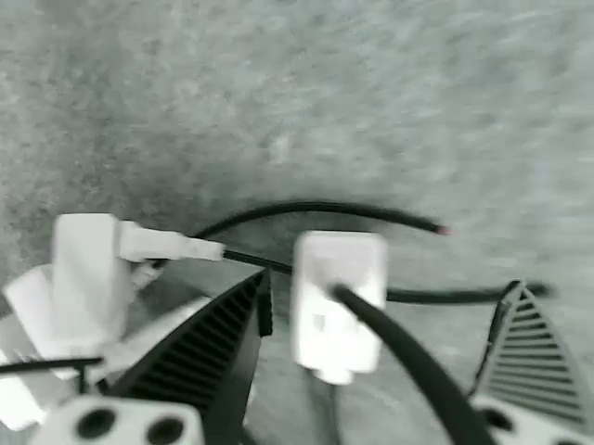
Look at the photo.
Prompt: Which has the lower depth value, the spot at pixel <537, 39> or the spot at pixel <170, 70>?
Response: spot at pixel <537, 39>

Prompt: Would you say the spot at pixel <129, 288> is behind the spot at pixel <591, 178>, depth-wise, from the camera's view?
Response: yep

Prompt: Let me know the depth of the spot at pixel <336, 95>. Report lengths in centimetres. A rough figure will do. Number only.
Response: 16

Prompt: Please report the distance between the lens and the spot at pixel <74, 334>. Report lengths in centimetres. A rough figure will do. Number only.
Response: 15

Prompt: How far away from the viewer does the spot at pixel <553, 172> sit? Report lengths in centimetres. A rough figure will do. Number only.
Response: 15

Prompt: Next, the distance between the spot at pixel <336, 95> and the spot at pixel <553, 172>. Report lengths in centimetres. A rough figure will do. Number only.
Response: 8

